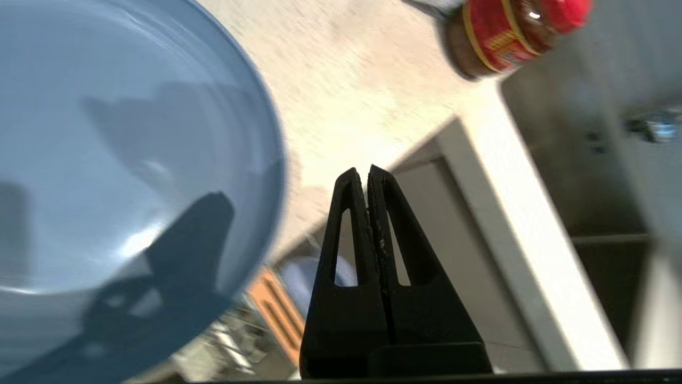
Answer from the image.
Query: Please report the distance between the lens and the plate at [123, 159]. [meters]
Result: 0.194 meters.
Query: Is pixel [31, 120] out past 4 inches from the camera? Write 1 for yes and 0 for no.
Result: 1
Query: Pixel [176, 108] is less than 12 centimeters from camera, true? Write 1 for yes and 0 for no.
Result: 0
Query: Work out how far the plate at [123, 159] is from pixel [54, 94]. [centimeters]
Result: 4.6 centimeters.
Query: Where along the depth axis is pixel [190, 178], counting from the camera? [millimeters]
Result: 211 millimeters.
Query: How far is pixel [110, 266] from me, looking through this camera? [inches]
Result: 7.3 inches.
